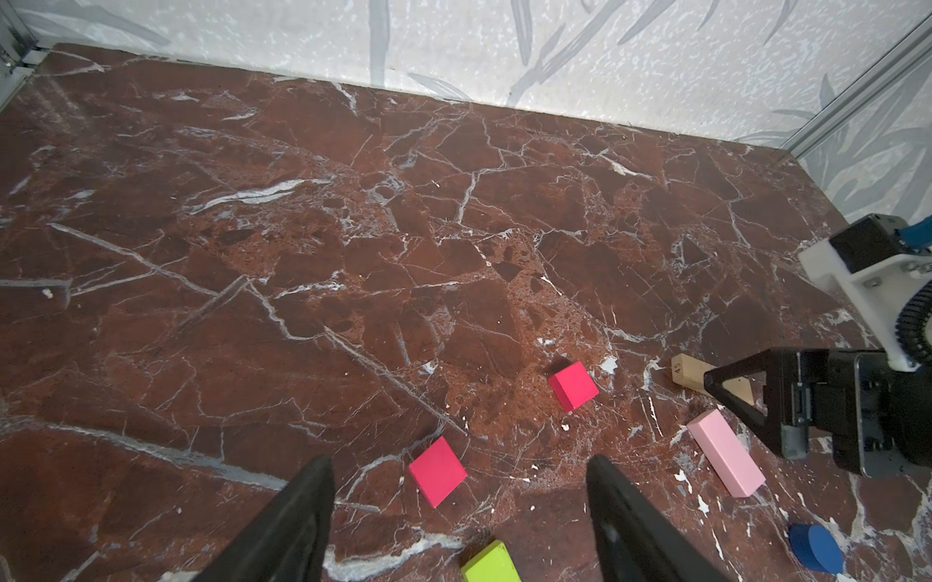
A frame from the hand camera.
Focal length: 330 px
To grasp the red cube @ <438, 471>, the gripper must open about 3.0 cm.
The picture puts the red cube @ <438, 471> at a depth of 22.5 cm.
